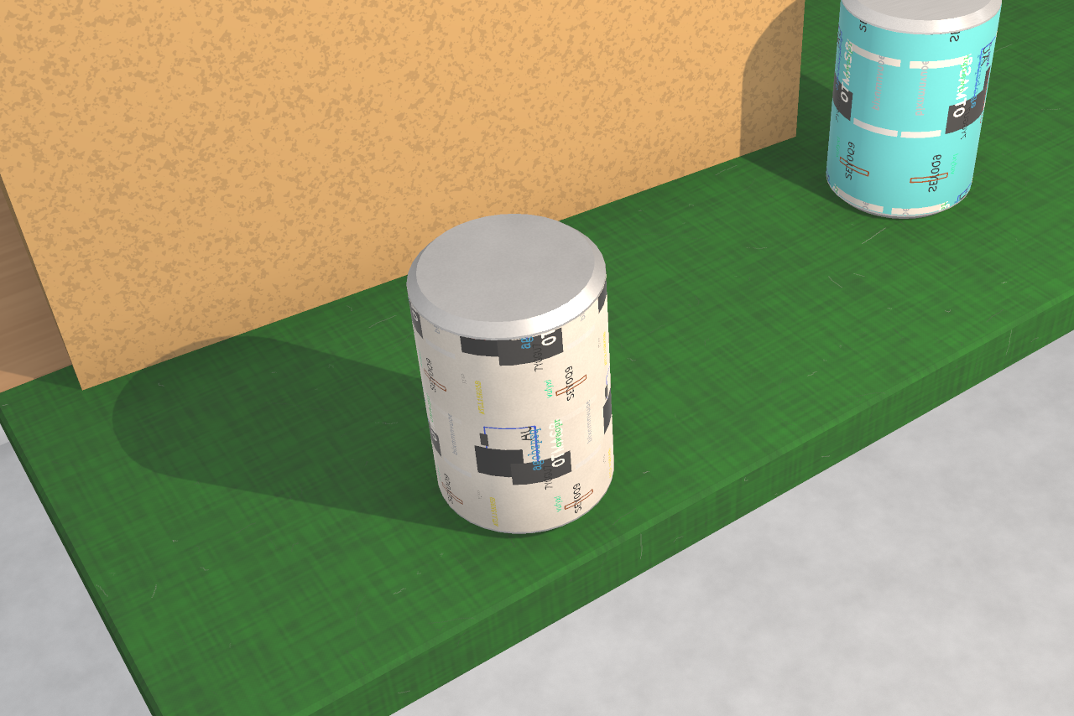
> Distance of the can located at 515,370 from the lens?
It's roughly 0.493 m from the lens.
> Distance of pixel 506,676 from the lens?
It's roughly 1.449 m from the lens.
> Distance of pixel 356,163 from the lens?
It's roughly 0.640 m from the lens.
